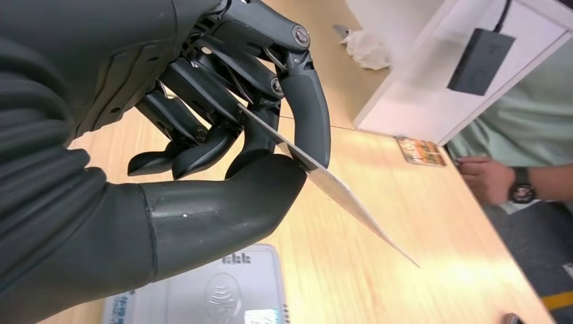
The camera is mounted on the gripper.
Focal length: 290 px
How much greater is the camera distance to the spot at (x=473, y=16) than to the spot at (x=318, y=308)? A rough figure will do. -> 7 centimeters
Between the spot at (x=464, y=23) and the spot at (x=481, y=134), what's closest to the camera? -> the spot at (x=464, y=23)
What's the depth to the spot at (x=388, y=251)? A rough figure will do. -> 36 centimeters
What's the as-the-crow-flies distance from the spot at (x=481, y=134) to the spot at (x=461, y=40)? A rough figure will do. -> 36 centimeters
How far is it from the spot at (x=473, y=16) over to the spot at (x=464, y=23)? A rough figure will do. -> 1 centimeter
depth of the spot at (x=488, y=60)
A rough figure will do. -> 34 centimeters
What's the depth to the spot at (x=461, y=40)? A rough figure will do. -> 37 centimeters
